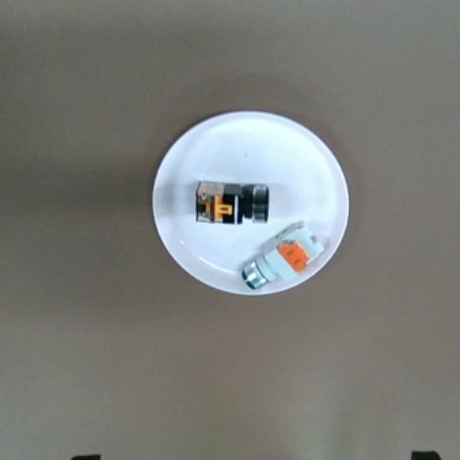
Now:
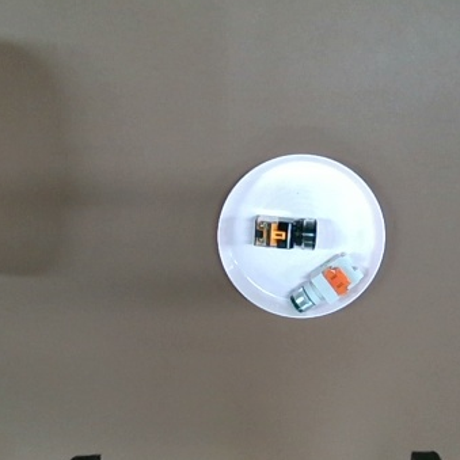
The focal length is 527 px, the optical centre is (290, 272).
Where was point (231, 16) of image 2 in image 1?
out of view
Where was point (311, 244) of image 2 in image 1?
[263, 217]
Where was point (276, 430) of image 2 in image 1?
[234, 401]
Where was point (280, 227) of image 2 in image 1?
[225, 199]
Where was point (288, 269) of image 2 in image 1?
[237, 240]
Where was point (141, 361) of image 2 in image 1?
[81, 340]
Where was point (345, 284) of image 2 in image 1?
[303, 259]
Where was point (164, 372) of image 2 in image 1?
[108, 349]
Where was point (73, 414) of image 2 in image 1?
[14, 393]
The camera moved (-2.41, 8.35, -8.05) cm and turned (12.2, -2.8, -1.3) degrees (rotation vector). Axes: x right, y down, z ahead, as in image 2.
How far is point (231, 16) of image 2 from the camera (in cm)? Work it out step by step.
In image 1: out of view, so can't triangulate
Depth by eye ≈ 53.4 cm
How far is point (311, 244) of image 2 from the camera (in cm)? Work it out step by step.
In image 1: (263, 217)
Lens distortion: small
With the camera's turn undone = (263, 217) rotated by (-12.2, 2.8, 1.3) degrees = (289, 329)
Parallax in y = 329 − 244 = 85 px
Pixels from centre = 329 − 272 = 57 px
Depth = (focal length × move down − pixels from centre × move ahead) / parallax = (527 × 8.35 − 57 × (-8.05)) / 85 = (4400.45 − (-458.85)) / 85 = 4859.3 / 85 = 57.2 cm
